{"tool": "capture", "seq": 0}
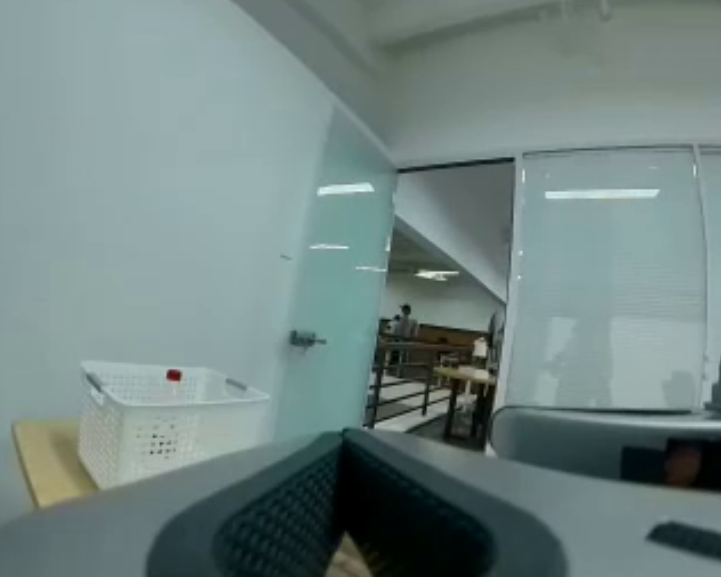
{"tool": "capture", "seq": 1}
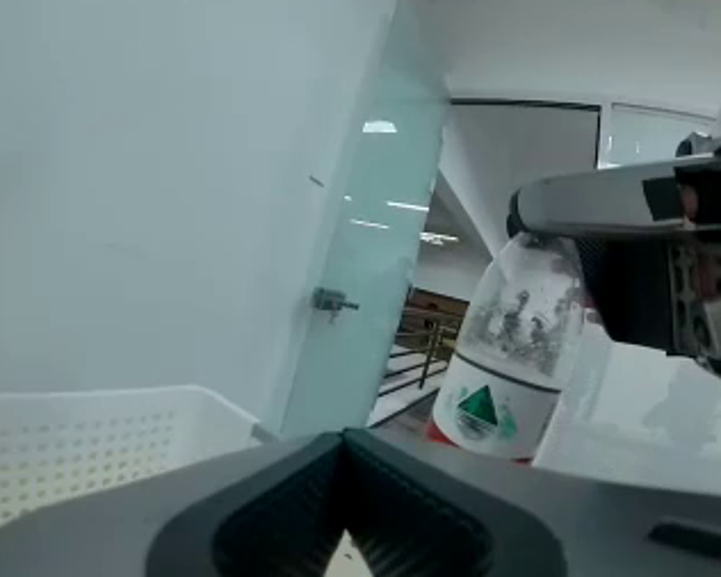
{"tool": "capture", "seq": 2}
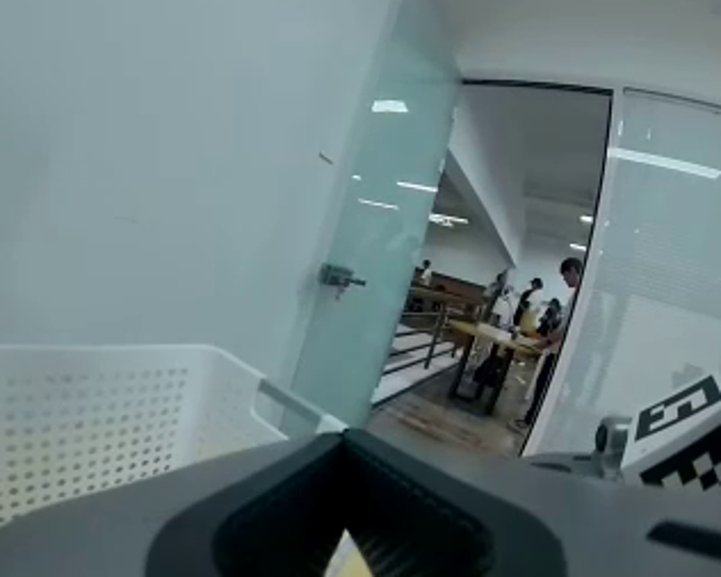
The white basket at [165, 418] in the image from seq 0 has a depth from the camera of 0.51 meters.
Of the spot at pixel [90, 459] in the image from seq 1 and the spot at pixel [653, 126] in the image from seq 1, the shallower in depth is the spot at pixel [90, 459] in the image from seq 1.
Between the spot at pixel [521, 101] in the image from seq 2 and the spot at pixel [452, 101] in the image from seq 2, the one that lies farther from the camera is the spot at pixel [521, 101] in the image from seq 2.
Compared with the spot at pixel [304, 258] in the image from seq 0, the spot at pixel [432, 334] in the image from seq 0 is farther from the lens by 3.01 meters.
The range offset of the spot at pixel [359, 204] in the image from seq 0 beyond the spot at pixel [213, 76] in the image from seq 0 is 0.93 meters.
